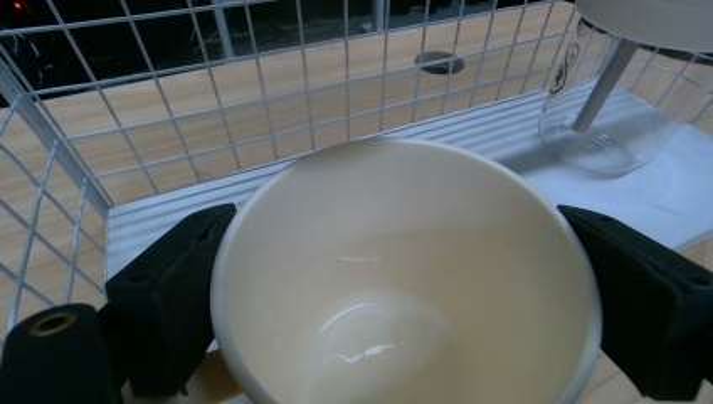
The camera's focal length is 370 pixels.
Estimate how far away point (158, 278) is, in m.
0.06
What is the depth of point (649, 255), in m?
0.07
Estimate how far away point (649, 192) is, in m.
0.22
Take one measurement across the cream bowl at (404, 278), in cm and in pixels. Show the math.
Real size ≈ 7.8 cm
Edges: (214, 271), (591, 271)
Apparent size = 591 − 214 = 377 px
